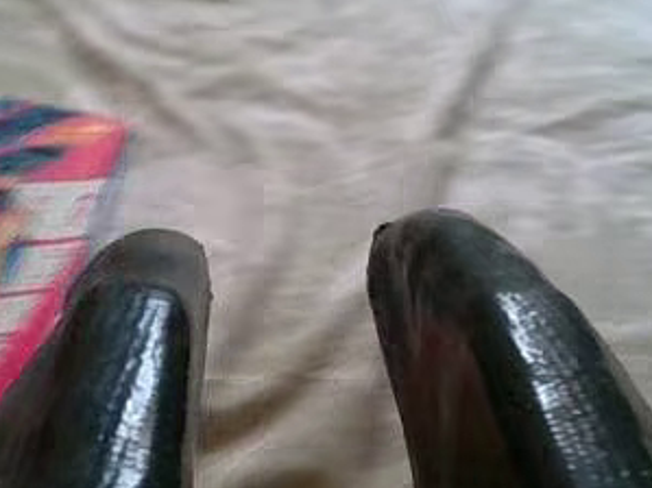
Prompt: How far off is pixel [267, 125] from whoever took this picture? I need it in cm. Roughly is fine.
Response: 45 centimetres

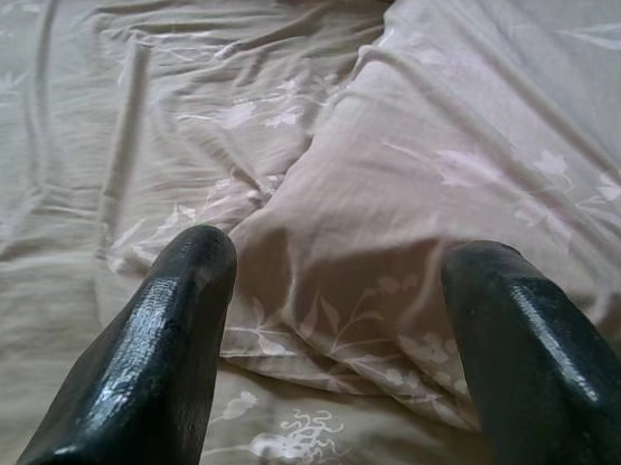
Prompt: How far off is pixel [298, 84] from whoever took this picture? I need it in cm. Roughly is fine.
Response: 56 centimetres

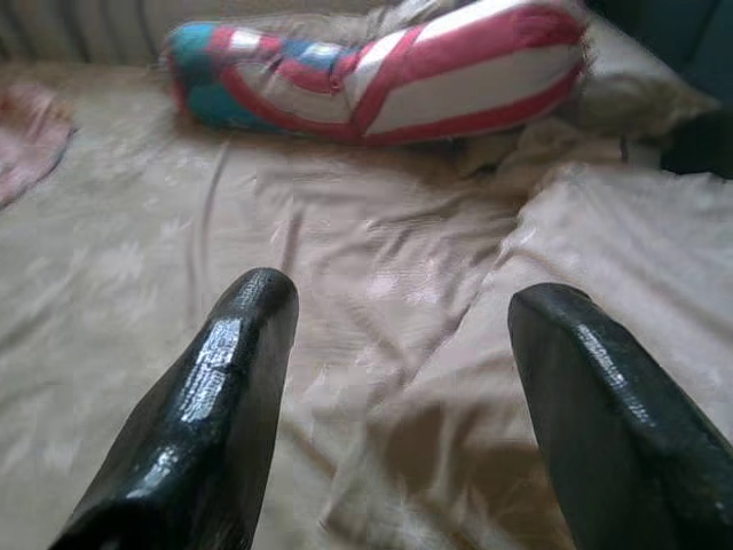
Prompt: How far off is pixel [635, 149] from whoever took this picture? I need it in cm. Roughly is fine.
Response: 77 centimetres

